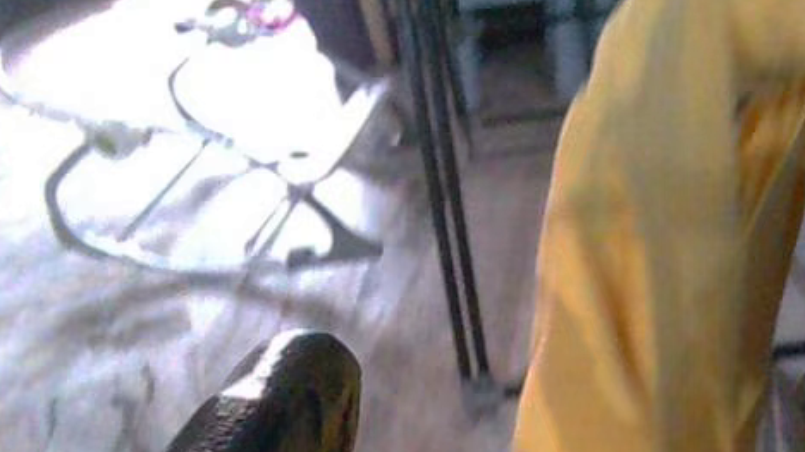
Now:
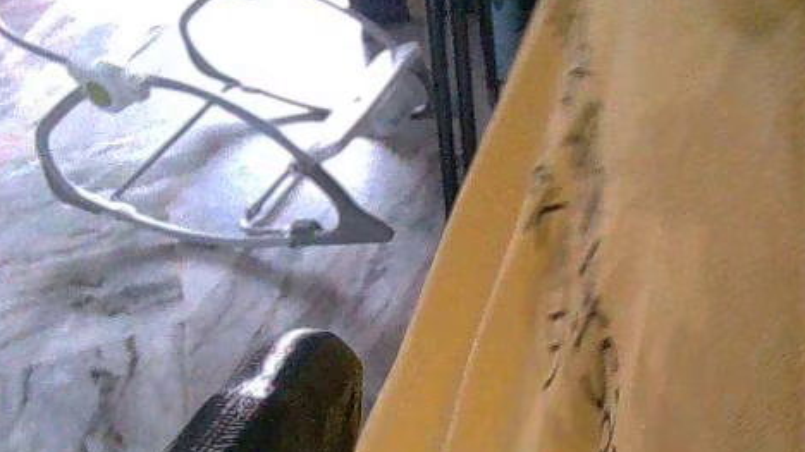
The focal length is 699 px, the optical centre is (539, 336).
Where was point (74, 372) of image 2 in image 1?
[96, 400]
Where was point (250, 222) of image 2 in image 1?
[248, 254]
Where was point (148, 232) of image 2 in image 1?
[152, 272]
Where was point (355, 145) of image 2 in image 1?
[339, 176]
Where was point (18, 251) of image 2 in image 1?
[30, 300]
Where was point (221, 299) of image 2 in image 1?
[227, 325]
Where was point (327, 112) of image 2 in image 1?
[310, 151]
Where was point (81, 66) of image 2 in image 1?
[89, 123]
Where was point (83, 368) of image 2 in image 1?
[104, 397]
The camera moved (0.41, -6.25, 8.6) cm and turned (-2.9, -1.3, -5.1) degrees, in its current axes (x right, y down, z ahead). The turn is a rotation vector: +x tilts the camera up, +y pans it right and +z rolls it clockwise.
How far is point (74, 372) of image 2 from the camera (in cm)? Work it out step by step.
Same point in image 1: (96, 400)
Lens distortion: small
Corrected for the turn = (96, 400) rotated by (2.9, 1.3, 5.1) degrees = (116, 326)
Shift in y = 326 - 372 = -46 px
Pixels from centre = 326 - 336 = -10 px
Depth = (focal length × move down - pixels from centre × move ahead) / shift = (699 × (-6.25) - (-10) × 8.6) / (-46) = (-4368.75 - (-86)) / (-46) = -4282.75 / (-46) = 93.1 cm
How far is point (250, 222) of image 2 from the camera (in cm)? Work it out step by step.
Same point in image 1: (248, 254)
Lens distortion: small
Corrected for the turn = (248, 254) rotated by (2.9, 1.3, 5.1) degrees = (274, 194)
Shift in y = 194 - 222 = -28 px
Pixels from centre = 194 - 336 = -142 px
Depth = (focal length × move down - pixels from centre × move ahead) / shift = (699 × (-6.25) - (-142) × 8.6) / (-28) = (-4368.75 - (-1221.2)) / (-28) = -3147.55 / (-28) = 112.4 cm
